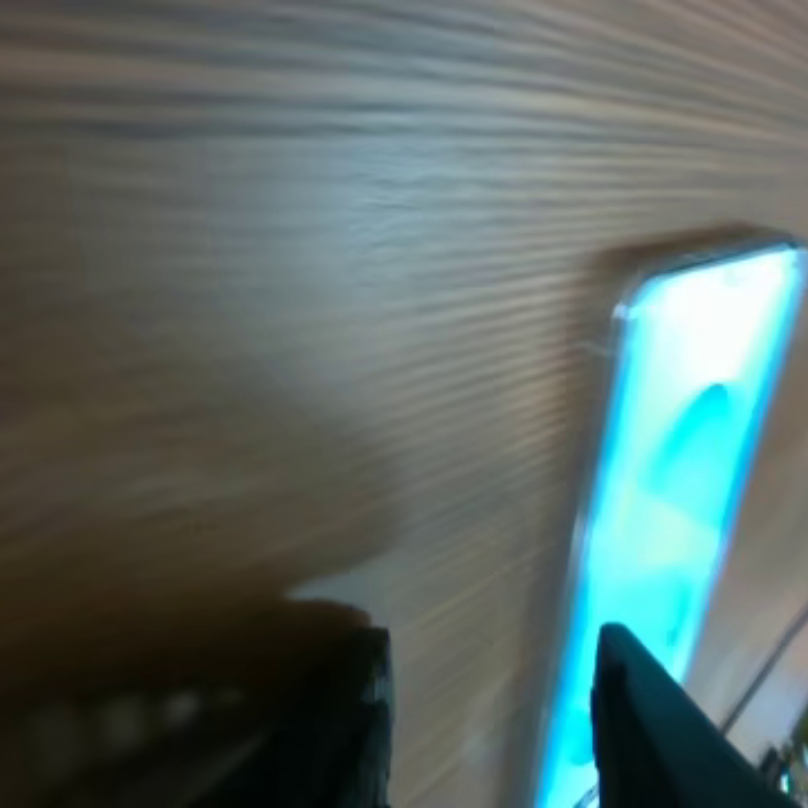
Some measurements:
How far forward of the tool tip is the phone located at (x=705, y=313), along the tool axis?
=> Around 5.8 centimetres.
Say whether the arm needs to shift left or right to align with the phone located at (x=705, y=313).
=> Right.
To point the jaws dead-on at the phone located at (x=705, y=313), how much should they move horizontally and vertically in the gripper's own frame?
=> Right by 4.0 centimetres, up by 2.8 centimetres.
